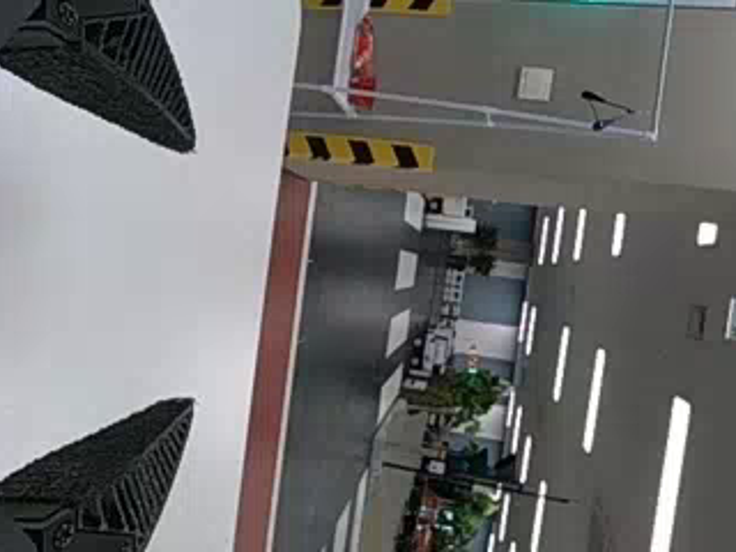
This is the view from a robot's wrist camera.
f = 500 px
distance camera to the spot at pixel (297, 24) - 0.55 m
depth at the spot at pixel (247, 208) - 0.50 m
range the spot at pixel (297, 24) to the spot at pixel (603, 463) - 5.95 m
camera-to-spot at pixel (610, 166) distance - 1.85 m
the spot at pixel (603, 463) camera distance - 5.33 m
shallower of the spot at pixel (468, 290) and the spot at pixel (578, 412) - the spot at pixel (578, 412)
